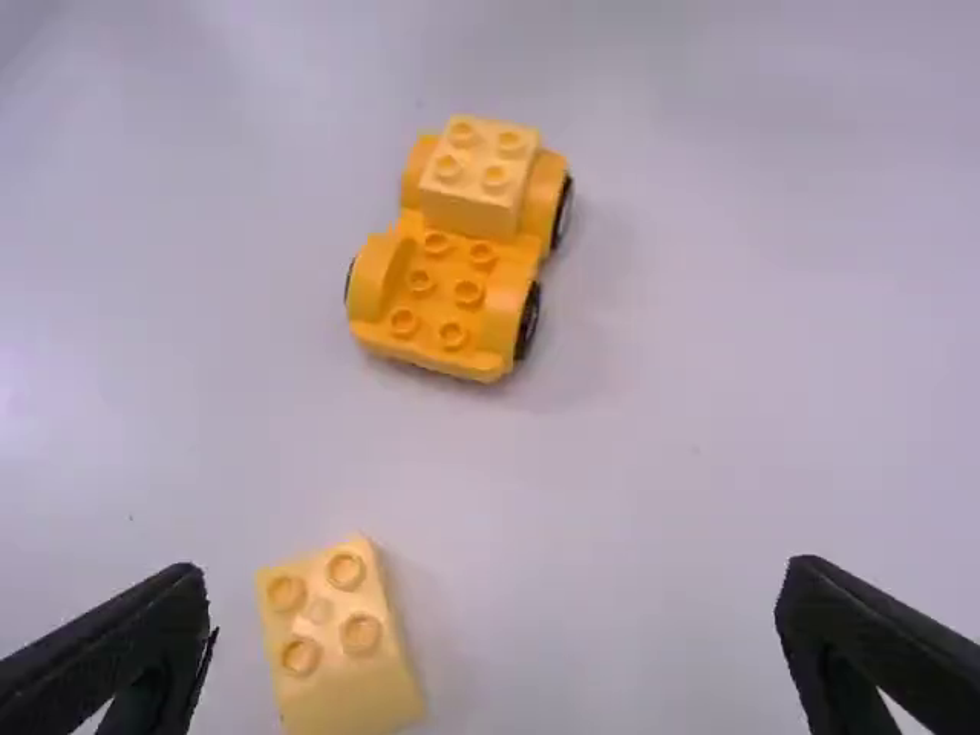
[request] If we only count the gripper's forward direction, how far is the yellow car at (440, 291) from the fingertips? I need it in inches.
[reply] The yellow car at (440, 291): 4.7 inches.
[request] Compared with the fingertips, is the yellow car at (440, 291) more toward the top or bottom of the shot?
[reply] The yellow car at (440, 291) is closer to the top edge than the fingertips.
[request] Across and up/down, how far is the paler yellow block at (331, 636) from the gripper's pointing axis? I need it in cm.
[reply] Move 4.2 centimetres to the left and 5.5 centimetres down.
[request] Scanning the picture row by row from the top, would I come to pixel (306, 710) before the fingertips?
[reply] No.
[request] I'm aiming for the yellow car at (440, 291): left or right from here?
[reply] The answer is left.
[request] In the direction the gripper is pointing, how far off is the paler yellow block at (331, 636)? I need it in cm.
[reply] Estimated 3.8 centimetres.
